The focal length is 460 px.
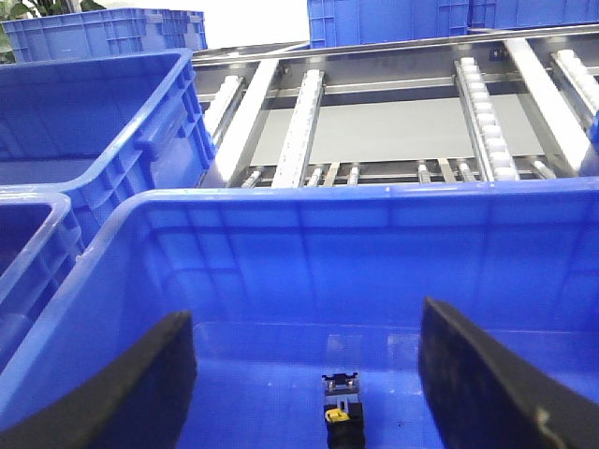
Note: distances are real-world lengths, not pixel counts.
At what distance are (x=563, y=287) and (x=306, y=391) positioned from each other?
21.9 cm

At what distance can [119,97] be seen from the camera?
671 millimetres

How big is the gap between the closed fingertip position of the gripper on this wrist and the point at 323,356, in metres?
0.30

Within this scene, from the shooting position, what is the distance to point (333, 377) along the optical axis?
355 millimetres

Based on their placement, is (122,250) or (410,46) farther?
(410,46)

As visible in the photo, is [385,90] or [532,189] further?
[385,90]

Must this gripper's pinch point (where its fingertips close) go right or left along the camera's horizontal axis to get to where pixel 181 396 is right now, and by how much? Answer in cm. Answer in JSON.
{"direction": "left", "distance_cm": 2.8}

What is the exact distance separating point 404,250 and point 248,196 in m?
0.13

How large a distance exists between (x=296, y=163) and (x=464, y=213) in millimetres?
383

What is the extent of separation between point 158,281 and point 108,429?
1.091 ft

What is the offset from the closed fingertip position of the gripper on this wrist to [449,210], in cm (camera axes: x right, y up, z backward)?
(10.2, 3.5, -20.5)

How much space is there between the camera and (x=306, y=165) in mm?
689

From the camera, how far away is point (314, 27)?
3.325 ft

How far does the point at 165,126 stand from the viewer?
0.52 meters

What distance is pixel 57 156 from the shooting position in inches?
29.97

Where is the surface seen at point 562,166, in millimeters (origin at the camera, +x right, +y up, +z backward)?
(318, 59, -567)

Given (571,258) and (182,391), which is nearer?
(182,391)

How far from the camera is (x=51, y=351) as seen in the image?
267mm

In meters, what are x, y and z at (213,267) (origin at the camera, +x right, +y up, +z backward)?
(-0.077, -0.045, -0.395)

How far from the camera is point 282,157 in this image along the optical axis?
2.283ft

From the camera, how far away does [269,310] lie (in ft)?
1.39

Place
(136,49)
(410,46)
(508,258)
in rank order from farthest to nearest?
(136,49) > (410,46) > (508,258)

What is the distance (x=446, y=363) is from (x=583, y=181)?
0.868 ft

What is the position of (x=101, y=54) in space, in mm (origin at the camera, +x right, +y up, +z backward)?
(-717, 569, -1644)

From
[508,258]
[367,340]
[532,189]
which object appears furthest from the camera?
[367,340]

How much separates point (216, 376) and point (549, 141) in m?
0.51

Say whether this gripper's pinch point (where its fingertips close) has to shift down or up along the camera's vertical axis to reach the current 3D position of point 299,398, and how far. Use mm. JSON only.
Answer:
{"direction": "down", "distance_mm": 119}
